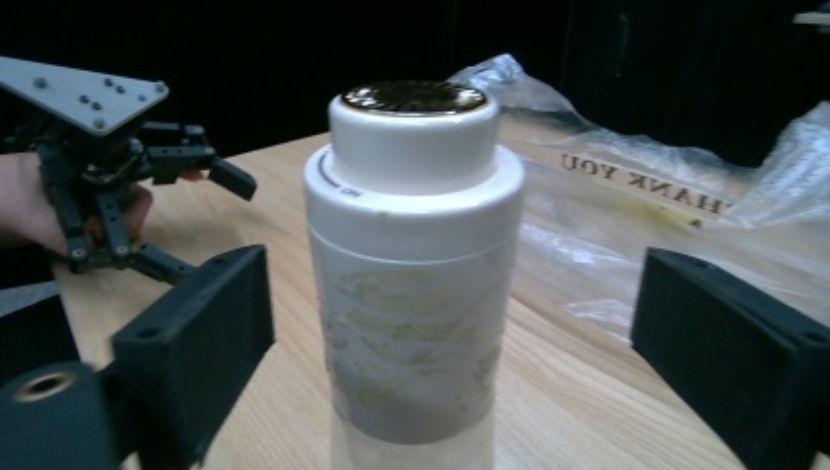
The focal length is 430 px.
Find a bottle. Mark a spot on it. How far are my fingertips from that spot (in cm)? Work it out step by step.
Where the fingertips would meet: at (447, 259), depth ≈ 11.2 cm
Bottle: at (415, 265), depth ≈ 7.2 cm
Ahead = object depth - fingertip depth = 7.2 - 11.2 = -4.0 cm
Right of the fingertips ≈ -0.9 cm
Down from the fingertips ≈ -0.1 cm
Straight-line distance = sqrt(ahead^2 + right^2 + down^2) = sqrt((-4.0)^2 + (-0.9)^2 + (-0.1)^2) = 4.1 cm
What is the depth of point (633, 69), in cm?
161.4
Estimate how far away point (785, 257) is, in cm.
20.6
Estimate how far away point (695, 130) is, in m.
1.865
